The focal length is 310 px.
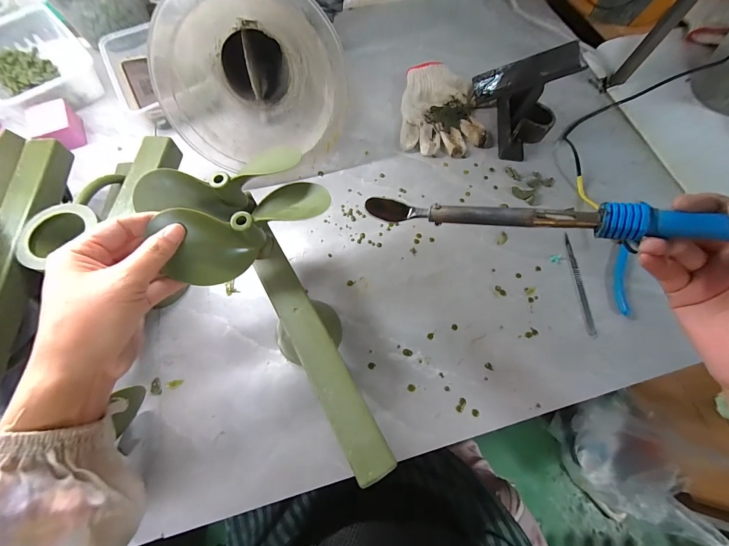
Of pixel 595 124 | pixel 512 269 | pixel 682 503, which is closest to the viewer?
pixel 512 269

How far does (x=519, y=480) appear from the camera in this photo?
2.945ft

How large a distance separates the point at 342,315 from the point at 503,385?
0.667 feet

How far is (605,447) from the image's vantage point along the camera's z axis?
776 mm

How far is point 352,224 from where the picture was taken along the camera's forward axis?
0.440 meters

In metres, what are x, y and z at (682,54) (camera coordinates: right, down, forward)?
(0.579, -0.399, 0.570)

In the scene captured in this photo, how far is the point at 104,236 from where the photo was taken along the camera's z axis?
240 mm

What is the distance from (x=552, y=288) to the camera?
1.326 ft

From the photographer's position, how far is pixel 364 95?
0.554m

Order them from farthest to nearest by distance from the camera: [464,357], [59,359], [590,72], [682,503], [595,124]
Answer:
[682,503] → [590,72] → [595,124] → [464,357] → [59,359]

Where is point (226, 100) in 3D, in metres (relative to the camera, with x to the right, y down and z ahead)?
(-0.237, -0.296, 0.537)

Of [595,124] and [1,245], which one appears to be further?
[595,124]

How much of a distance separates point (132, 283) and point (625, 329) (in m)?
0.515

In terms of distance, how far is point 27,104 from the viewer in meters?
0.495

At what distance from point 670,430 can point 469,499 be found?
0.596m

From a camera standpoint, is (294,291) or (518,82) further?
(518,82)

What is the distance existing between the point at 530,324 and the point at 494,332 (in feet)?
0.159

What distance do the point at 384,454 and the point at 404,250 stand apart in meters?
0.252

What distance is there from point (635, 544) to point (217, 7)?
1534 mm

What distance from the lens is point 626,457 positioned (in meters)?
0.744

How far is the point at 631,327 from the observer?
38.1 centimetres

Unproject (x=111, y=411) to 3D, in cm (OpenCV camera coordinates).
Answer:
(-18.2, 10.0, 22.5)

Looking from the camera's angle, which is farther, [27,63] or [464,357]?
[27,63]
